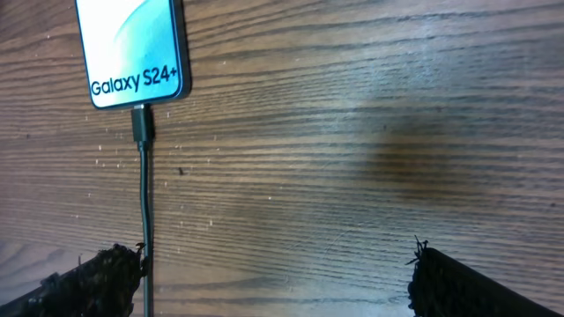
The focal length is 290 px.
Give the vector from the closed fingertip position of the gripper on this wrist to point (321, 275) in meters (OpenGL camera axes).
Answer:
(0.022, -0.028, -0.056)

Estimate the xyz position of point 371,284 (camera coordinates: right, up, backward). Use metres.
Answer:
(0.046, -0.064, -0.142)

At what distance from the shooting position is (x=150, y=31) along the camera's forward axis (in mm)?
159

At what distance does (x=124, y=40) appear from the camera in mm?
167

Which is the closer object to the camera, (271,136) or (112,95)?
(271,136)

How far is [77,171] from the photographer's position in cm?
20.7

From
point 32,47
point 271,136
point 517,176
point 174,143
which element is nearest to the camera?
point 517,176

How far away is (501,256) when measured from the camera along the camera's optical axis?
121 millimetres

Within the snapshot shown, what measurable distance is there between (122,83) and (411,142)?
0.17m

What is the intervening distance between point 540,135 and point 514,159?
0.01 m

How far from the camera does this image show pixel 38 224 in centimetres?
23.2

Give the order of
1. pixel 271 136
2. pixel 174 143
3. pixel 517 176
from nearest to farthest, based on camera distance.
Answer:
pixel 517 176
pixel 271 136
pixel 174 143

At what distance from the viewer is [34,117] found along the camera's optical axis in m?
0.22

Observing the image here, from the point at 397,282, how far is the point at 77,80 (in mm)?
234

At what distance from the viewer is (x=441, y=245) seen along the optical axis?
0.13 metres

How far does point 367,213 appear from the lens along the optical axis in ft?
0.46

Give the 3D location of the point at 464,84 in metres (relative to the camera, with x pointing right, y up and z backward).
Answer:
(0.077, 0.030, -0.118)

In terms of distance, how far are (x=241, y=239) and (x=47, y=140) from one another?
173 mm

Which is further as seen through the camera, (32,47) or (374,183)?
(32,47)

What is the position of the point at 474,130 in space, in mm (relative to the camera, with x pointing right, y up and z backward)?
(82, 11, -119)

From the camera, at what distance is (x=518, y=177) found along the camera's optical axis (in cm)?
11.6

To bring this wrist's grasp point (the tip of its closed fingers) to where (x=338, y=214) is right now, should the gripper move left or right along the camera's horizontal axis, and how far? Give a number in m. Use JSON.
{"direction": "right", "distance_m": 0.030}

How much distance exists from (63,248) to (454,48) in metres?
0.29

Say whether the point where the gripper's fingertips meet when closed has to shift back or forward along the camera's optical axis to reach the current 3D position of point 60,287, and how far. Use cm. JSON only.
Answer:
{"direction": "back", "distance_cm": 3.2}

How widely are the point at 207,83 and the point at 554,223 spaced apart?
17.2 centimetres

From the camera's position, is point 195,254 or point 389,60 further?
point 195,254

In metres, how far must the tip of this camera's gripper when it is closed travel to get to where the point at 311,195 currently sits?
0.06
